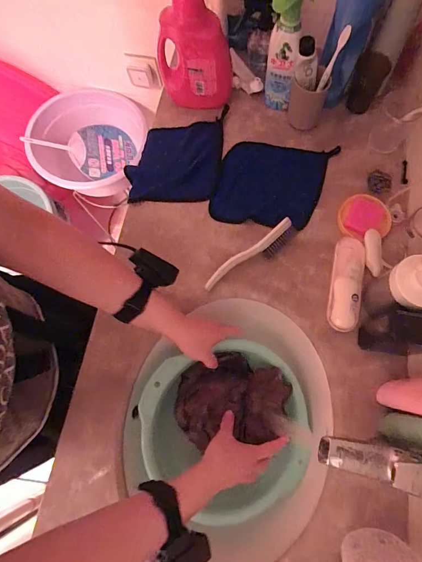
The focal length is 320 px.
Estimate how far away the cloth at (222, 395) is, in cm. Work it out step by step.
Edge pixels: (176, 394), (291, 394)
True size parallel to the image plane ~ 20.8 cm
Apparent size = 291 - 176 = 115 px
Depth = focal length * true size / apparent size = 320 * 20.8 / 115 = 57.9 cm
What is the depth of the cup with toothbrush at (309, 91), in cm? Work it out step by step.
Edge pixels: (348, 24), (307, 131)
True size parallel to the image plane ~ 22.3 cm
Apparent size = sqrt((348 - 307)**2 + (131 - 24)**2) = 115 px
Depth = focal length * true size / apparent size = 320 * 22.3 / 115 = 62.1 cm
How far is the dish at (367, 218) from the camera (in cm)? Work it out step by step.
Edge pixels: (337, 217), (391, 217)
True size parallel to the image plane ~ 10.5 cm
Apparent size = 391 - 337 = 54 px
Depth = focal length * true size / apparent size = 320 * 10.5 / 54 = 62.2 cm
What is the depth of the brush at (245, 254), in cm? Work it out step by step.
Edge pixels: (204, 285), (291, 222)
True size parallel to the image plane ~ 19.6 cm
Apparent size = sqrt((291 - 204)**2 + (285 - 222)**2) = 107 px
Depth = focal length * true size / apparent size = 320 * 19.6 / 107 = 58.6 cm
